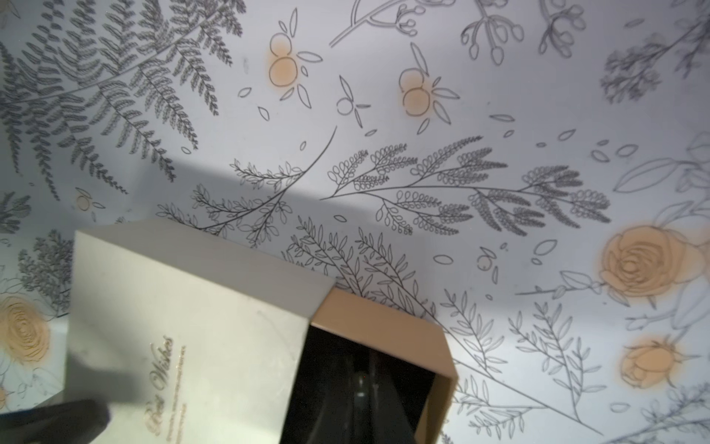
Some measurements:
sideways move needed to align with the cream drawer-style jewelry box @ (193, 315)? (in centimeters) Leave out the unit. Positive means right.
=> -5.8
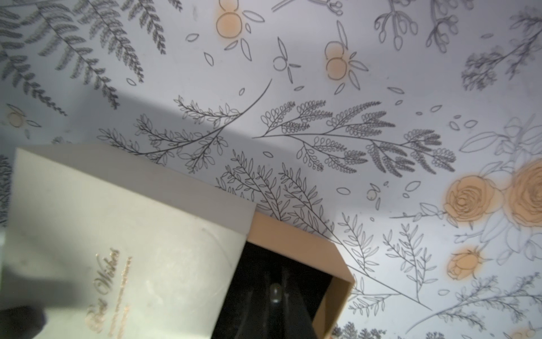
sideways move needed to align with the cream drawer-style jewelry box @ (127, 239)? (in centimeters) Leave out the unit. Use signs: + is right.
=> -5.9
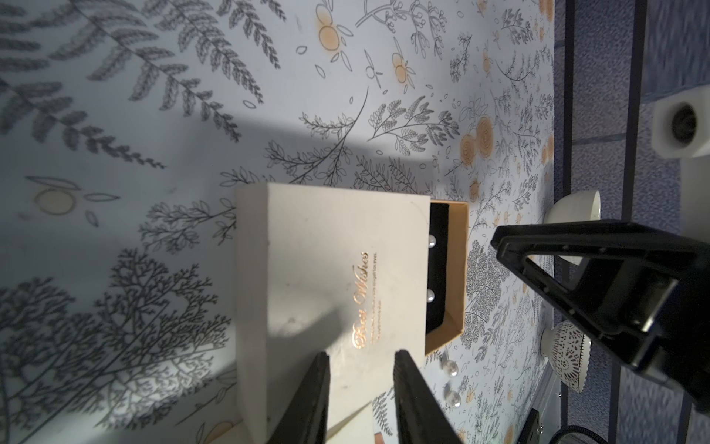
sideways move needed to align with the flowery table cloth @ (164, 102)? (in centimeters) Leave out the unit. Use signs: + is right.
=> -6.9
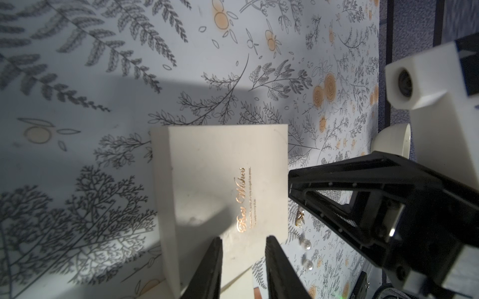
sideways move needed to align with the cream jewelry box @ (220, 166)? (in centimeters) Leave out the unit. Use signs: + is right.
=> -1.1
